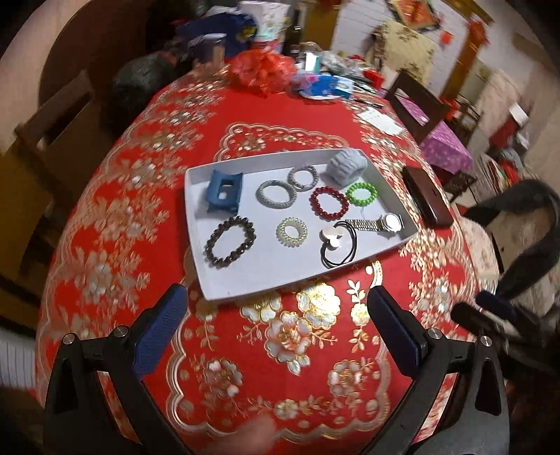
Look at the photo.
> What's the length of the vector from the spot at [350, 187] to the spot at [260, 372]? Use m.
About 0.323 meters apart.
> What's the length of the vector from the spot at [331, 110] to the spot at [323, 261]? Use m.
About 0.488 meters apart.
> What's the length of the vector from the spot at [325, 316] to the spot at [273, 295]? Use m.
About 0.072 meters apart.
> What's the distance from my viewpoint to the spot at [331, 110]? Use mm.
It's 556 millimeters away.
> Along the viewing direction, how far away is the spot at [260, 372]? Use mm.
Roughly 207 millimeters from the viewpoint.
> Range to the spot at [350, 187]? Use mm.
I'd say 365 millimeters.
